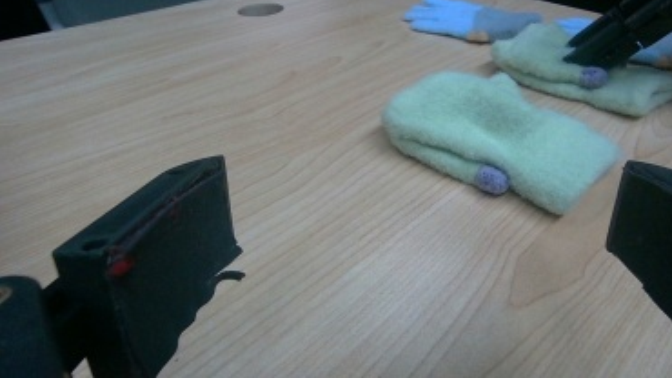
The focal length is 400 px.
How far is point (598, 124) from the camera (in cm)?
24.3
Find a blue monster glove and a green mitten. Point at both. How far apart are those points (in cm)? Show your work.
Blue monster glove: pixel (445, 17), depth ≈ 37.9 cm
Green mitten: pixel (462, 122), depth ≈ 20.4 cm
Difference across the image ≈ 12.0 cm
Depth difference = 37.9 - 20.4 = 17.5 cm
Distance = √(difference across the image² + depth difference²) = √(12.0² + 17.5²) = 21.2 cm
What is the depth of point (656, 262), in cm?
7.6
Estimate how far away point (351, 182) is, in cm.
19.8
